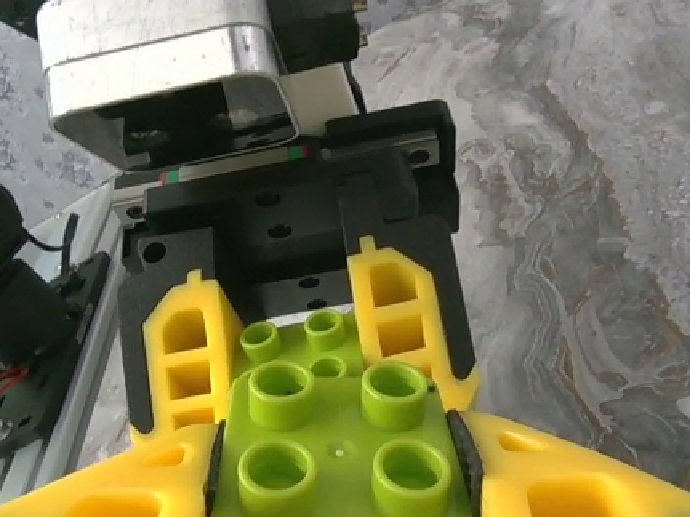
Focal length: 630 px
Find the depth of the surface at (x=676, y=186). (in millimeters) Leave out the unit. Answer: 273
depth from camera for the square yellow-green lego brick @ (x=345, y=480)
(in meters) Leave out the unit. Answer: 0.078
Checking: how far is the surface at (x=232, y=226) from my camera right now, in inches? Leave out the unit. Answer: 6.7
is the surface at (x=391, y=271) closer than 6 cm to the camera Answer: no
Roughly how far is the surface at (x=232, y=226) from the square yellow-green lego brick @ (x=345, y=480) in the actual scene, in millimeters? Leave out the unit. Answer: 103
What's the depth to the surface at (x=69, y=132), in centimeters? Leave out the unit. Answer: 11.1
